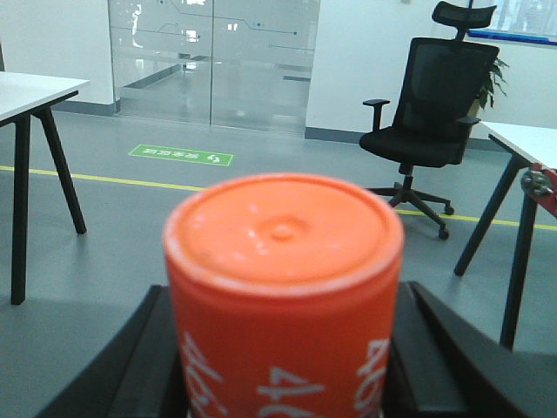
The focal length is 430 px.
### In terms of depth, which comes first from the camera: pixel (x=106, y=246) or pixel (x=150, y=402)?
pixel (x=150, y=402)

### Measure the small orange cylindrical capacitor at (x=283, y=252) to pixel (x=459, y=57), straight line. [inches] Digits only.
102.8

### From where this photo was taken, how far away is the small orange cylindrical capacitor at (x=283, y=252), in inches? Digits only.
3.0

